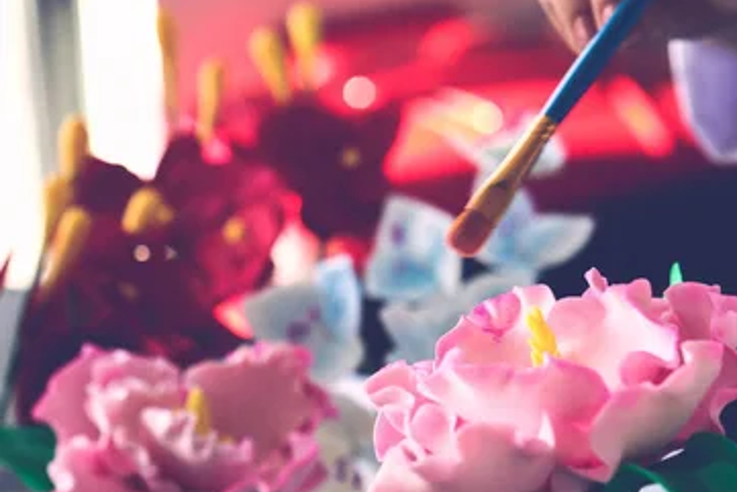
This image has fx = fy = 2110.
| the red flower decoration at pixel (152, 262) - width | 104 mm |
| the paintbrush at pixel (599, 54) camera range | 607 mm |
